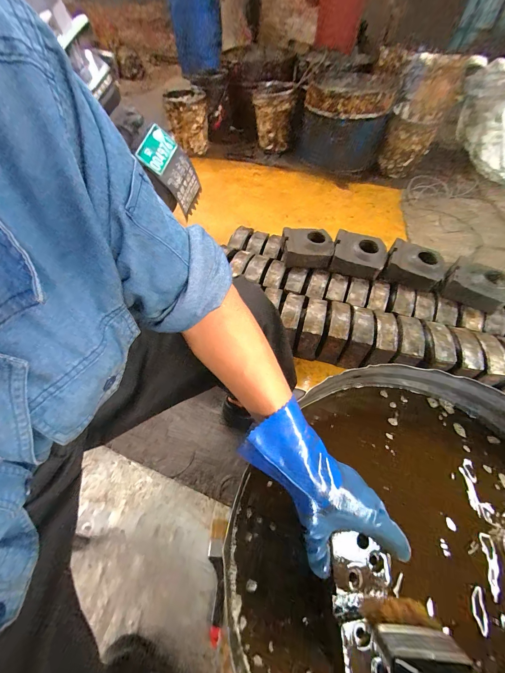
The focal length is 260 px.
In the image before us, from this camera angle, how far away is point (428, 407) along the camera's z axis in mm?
541

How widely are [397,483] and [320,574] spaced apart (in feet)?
0.723

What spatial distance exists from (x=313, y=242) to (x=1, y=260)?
0.988m

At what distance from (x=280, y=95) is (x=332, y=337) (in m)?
1.937

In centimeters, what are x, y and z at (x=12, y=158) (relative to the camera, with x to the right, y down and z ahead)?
(-14.4, -10.7, 15.9)

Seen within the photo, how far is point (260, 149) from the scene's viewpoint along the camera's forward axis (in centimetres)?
222.2

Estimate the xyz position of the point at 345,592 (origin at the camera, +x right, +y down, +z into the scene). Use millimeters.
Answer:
(109, 298, 308)

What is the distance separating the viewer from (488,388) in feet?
1.536

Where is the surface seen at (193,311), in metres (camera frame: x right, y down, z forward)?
(-0.064, -0.027, 0.289)

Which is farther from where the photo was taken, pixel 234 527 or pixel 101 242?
pixel 234 527

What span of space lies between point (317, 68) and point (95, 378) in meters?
2.882

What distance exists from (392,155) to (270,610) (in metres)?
2.345

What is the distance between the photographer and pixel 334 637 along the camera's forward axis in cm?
34.5

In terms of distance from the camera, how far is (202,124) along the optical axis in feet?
6.726

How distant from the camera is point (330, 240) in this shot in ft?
3.310

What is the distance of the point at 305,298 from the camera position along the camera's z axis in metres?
0.966

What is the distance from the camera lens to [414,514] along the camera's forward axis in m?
0.432

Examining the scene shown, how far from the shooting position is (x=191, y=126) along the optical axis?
2090 mm

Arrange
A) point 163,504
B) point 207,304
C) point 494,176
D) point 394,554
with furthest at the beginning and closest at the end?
point 494,176
point 163,504
point 394,554
point 207,304

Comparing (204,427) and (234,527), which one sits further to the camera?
(204,427)

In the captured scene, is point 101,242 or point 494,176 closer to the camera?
point 101,242

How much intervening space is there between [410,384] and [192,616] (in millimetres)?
673

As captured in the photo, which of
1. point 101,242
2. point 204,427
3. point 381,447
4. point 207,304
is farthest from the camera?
point 204,427
